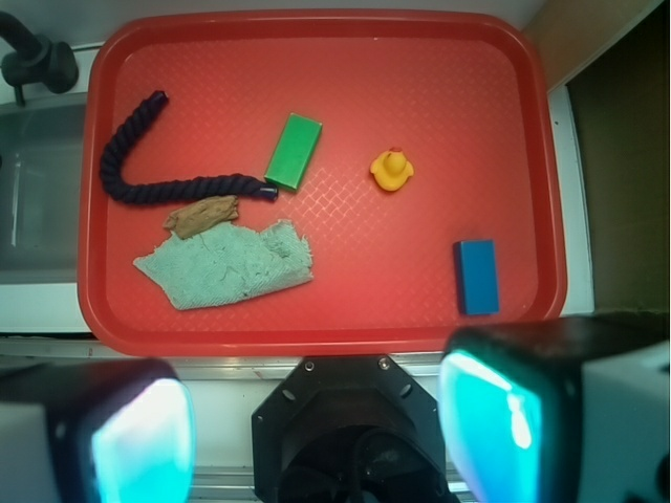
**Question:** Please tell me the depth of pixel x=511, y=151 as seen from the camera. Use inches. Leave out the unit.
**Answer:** 12.7

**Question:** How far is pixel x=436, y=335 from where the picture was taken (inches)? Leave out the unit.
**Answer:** 11.6

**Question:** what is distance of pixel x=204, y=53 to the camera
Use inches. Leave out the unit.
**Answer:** 12.8

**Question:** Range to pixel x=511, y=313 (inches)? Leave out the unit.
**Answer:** 12.2

